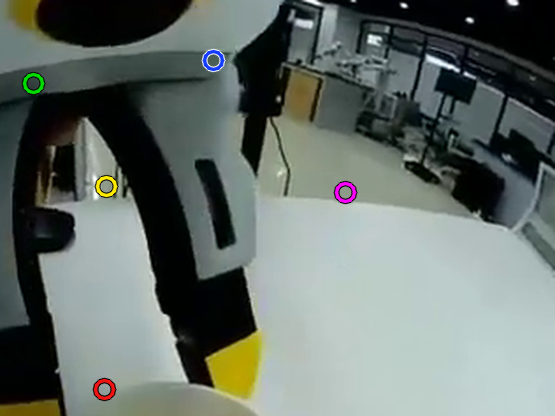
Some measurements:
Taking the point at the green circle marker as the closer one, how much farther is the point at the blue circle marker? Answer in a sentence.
The depth of the point at the blue circle marker exceeds that of the point at the green circle marker by 0.022 m.
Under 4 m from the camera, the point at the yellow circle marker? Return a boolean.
True
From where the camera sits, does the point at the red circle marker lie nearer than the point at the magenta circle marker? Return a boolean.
True
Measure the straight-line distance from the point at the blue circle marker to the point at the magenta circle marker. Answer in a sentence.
distance from the point at the blue circle marker to the point at the magenta circle marker is roughly 2.631 m
